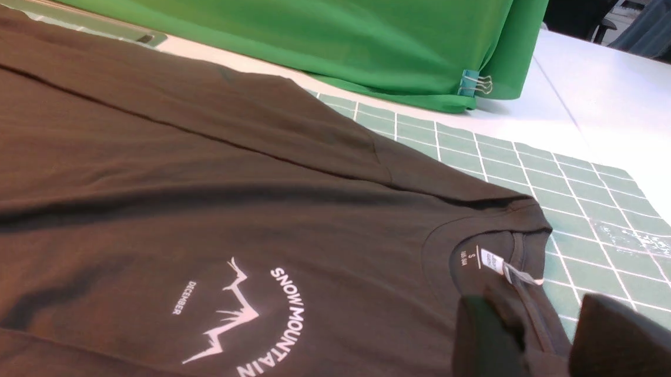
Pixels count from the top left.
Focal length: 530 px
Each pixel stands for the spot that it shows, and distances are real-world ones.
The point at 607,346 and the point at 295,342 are 208 mm apart.
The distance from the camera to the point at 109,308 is 289 mm.
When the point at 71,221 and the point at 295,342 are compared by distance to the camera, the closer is the point at 295,342.
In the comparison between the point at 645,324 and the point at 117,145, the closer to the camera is the point at 645,324.
